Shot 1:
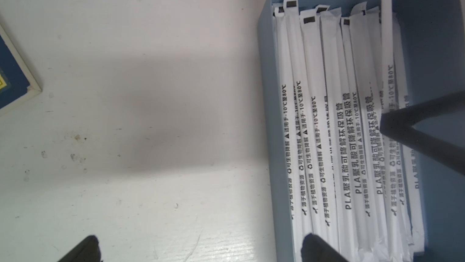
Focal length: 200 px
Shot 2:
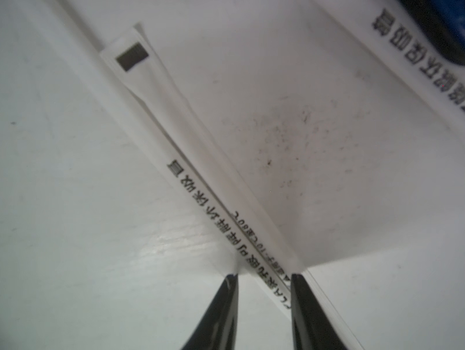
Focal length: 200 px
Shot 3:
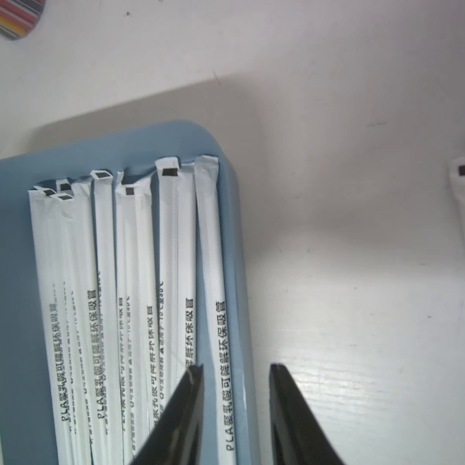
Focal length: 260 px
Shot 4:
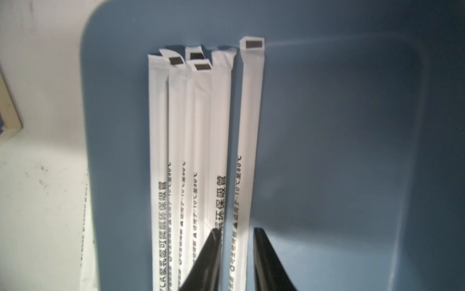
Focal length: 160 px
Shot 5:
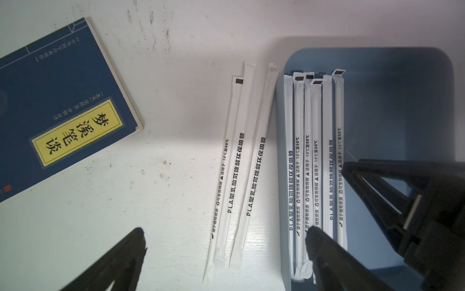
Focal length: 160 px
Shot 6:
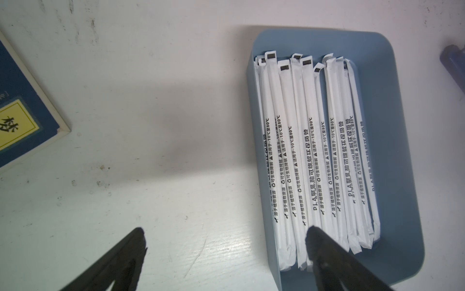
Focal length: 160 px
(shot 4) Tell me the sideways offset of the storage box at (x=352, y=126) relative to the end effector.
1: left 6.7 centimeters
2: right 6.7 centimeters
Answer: 2: right 6.7 centimeters
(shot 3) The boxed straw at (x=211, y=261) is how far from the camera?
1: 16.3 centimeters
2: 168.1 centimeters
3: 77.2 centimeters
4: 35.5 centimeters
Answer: 1: 16.3 centimeters
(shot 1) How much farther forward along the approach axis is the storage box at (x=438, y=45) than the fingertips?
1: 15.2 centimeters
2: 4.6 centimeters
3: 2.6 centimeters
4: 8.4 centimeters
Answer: 1: 15.2 centimeters
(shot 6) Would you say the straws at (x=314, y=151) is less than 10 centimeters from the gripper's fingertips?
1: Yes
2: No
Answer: 2: No
